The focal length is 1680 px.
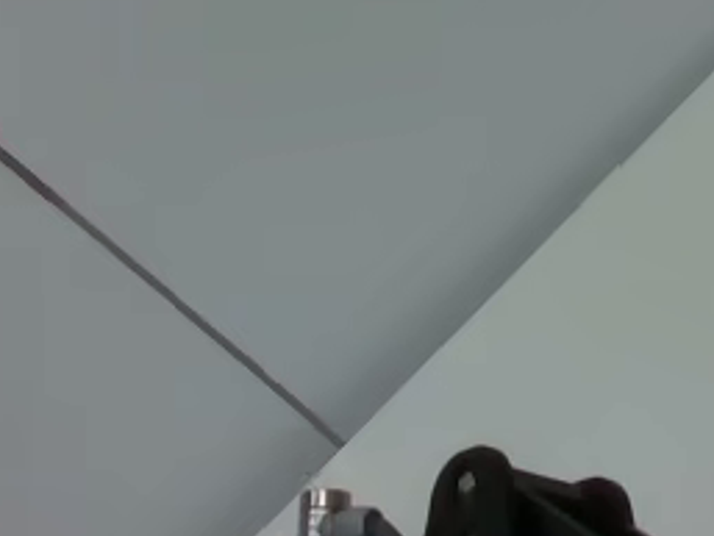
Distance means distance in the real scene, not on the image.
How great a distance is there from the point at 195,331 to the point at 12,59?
141 millimetres

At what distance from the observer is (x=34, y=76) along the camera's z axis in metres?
0.66

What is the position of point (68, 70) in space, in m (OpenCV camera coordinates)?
(-0.113, -0.078, 0.665)

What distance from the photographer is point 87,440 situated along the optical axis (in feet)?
2.38

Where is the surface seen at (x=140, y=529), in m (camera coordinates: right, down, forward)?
(-0.093, 0.113, 0.747)

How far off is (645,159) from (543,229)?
0.187 feet

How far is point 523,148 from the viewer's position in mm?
731

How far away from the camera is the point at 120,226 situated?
2.278 feet

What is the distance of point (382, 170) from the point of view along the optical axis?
28.22 inches

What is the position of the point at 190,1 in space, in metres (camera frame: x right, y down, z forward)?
(-0.066, -0.106, 0.667)

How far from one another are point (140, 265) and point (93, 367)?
0.05 metres

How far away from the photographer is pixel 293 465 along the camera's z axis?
0.76 metres

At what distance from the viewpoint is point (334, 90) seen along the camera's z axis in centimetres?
69.8

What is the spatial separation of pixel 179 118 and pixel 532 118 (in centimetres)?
15.4

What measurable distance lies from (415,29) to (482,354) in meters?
0.14

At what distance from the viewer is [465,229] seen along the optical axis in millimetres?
738

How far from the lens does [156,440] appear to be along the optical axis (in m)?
0.73

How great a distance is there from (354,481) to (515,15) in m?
0.21
